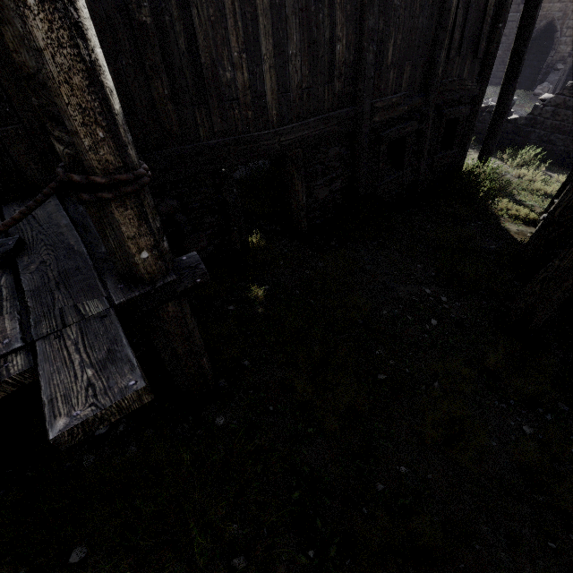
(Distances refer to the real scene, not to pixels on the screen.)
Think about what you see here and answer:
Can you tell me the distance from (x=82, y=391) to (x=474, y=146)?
57.0 ft

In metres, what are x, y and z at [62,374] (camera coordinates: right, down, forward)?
(-1.34, 0.53, 1.72)

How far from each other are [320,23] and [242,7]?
4.48 ft

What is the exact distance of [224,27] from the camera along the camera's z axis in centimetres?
367

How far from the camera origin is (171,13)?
10.8 ft

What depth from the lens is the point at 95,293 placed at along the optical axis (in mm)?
2189

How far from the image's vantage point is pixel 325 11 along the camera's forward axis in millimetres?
4340

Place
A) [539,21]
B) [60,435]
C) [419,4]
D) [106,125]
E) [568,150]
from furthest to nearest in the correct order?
[539,21]
[568,150]
[419,4]
[106,125]
[60,435]

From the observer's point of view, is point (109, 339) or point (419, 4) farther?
point (419, 4)

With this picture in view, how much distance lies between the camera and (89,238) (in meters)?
2.74

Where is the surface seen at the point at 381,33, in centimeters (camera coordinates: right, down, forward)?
(169, -448, 508)

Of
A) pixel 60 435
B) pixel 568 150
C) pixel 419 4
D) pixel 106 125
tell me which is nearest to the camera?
pixel 60 435

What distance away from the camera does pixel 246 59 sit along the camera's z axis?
4000 mm

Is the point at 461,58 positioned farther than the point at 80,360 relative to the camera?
Yes

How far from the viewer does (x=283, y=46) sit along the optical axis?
13.8 feet

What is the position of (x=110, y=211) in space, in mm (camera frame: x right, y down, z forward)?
(-1156, -491, 1882)

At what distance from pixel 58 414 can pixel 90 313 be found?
28.3 inches

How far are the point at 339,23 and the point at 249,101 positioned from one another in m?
2.01

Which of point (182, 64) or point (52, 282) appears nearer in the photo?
point (52, 282)

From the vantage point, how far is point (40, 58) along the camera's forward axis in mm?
1380

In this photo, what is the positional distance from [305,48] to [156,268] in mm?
4349

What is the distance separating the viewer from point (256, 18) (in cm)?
385

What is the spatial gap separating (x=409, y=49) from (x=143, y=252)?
6685 millimetres
